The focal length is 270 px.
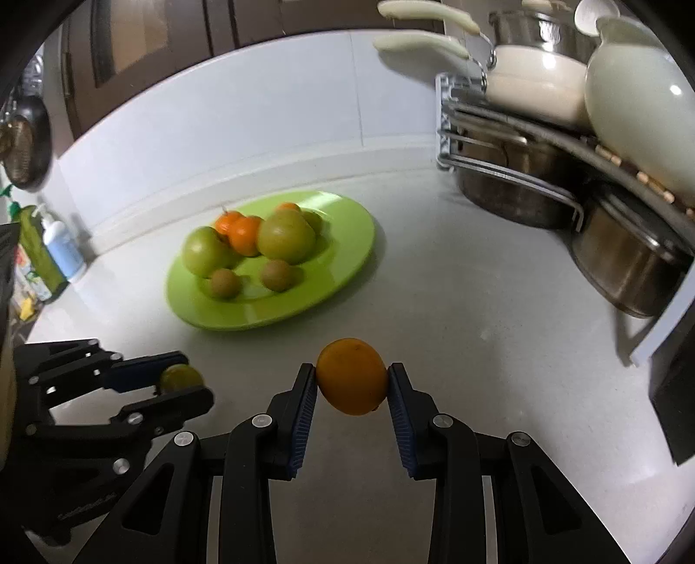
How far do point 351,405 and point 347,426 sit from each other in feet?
0.146

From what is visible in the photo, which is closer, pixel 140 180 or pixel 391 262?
pixel 391 262

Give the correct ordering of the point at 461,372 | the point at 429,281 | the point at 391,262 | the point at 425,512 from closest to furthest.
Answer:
the point at 425,512 < the point at 461,372 < the point at 429,281 < the point at 391,262

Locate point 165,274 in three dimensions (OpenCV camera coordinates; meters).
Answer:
(-0.230, -0.029, 0.271)

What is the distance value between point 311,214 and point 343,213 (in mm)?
38

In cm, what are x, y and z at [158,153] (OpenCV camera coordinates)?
(-31.4, -23.5, 30.3)

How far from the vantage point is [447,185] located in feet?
1.155

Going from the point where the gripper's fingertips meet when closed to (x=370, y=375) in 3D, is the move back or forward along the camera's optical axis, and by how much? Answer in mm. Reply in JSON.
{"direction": "back", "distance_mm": 24}

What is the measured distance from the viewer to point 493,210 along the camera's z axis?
280mm

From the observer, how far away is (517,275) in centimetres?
21.0

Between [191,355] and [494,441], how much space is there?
0.684ft

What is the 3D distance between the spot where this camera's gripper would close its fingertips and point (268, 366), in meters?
0.073

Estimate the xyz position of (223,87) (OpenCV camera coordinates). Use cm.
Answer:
(-18.5, -30.5, 26.4)

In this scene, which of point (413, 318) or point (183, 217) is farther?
point (183, 217)

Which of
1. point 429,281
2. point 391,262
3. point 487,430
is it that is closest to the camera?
point 487,430

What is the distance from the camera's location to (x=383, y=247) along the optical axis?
25.4 cm

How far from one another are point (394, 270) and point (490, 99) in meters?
0.252

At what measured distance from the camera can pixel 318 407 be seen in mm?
149

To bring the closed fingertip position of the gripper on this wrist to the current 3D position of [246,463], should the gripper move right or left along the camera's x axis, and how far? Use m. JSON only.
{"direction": "left", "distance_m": 0.030}

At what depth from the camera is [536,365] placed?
148 millimetres

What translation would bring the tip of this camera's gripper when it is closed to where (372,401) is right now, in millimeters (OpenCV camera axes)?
(7, 6, -25)

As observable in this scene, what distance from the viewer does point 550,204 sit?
0.752 feet

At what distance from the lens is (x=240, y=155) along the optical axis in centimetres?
34.8

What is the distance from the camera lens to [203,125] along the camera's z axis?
0.297 m

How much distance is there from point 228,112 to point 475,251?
0.384 metres

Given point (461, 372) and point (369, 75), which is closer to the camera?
point (461, 372)

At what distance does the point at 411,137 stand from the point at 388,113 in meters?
0.057
